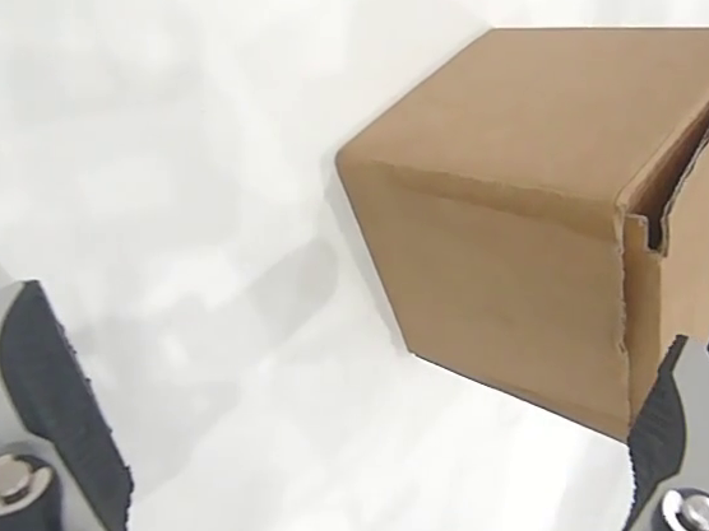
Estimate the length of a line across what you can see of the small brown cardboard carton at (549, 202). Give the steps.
Real size ≈ 10.2 cm
Endpoints: (546, 408), (552, 30)
Size in pixels = √((552 − 546)² + (408 − 30)²) = 378 px
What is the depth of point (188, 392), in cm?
15.0
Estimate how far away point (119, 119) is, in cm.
11.9
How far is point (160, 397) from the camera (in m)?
0.14
